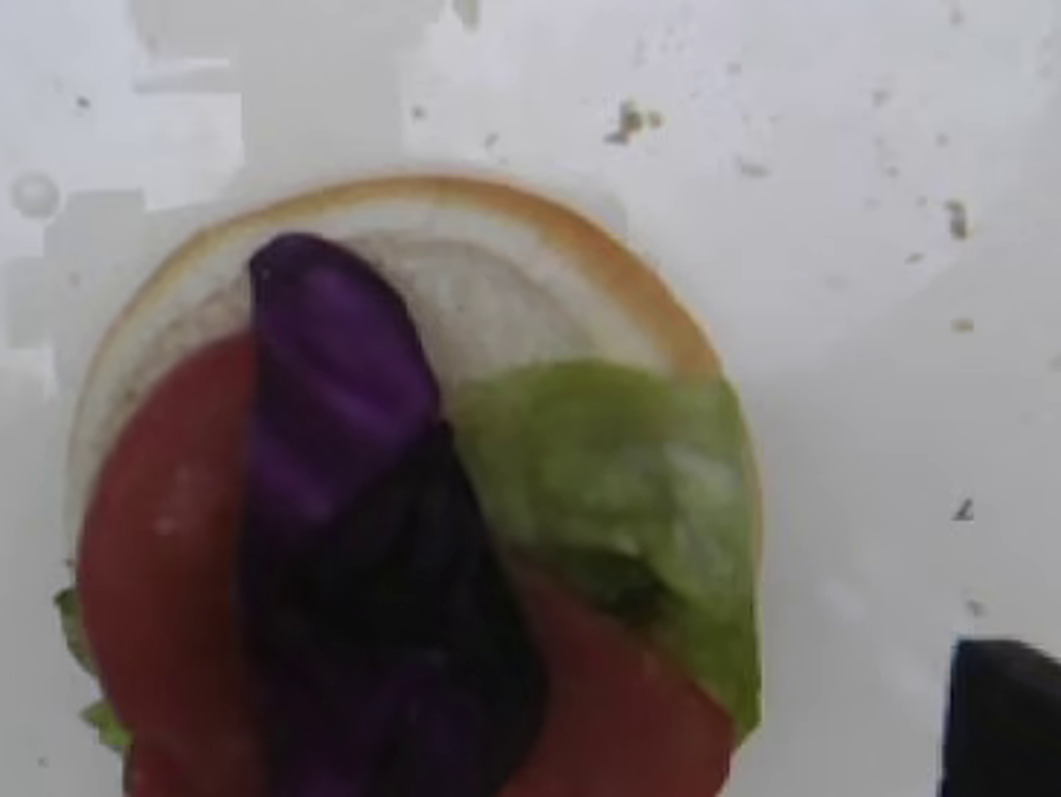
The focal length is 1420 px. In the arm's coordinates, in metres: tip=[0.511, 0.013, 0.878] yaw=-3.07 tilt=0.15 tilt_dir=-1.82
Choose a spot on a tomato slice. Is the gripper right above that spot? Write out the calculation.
Tomato slice: pixel (632, 757)
Going straight down, the gripper lands at: (405, 576)
Offset right in the picture ≈ 0.029 m
Offset up in the picture ≈ -0.028 m
Picture right, in the arm's axes = (cos(yaw), sin(yaw)) = (cos(-3.07), sin(-3.07)) = (-0.997, -0.072)
Picture up, in the arm's axes = (-sin(yaw), cos(yaw)) = (0.072, -0.997)
Move = offset right × picture right + offset up × picture up = 0.029 × (-0.997, -0.072) + (-0.028) × (0.072, -0.997) = (-0.031, 0.026) m
Goal = tip + move = (0.511, 0.013) + (-0.031, 0.026) = (0.480, 0.039) m
Distance to move = √((-0.031)² + 0.026²) = 0.040 m
Lined up (within 0.02 m)? 0.040 ≥ 0.02, so no
